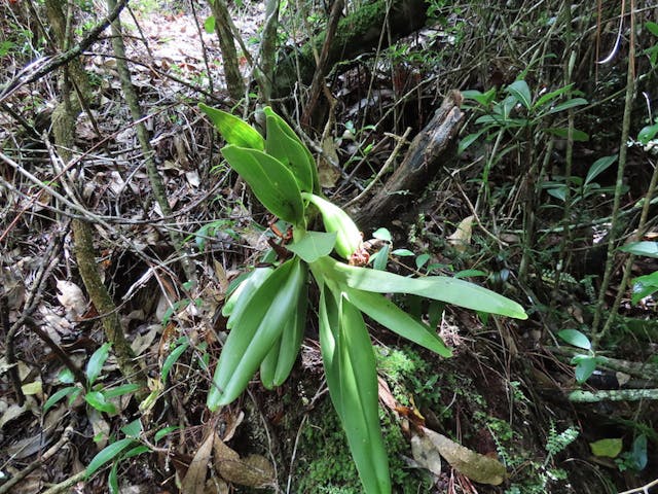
Depth of the twig near (384, 167) from the viewer? Close to 94.7 cm.
How long is the green leaf near (423, 288) please? Maybe 26.5 cm.
Looking at the picture, what's the actual width of the twig near (384, 167)? I'd estimate 1.1 cm.
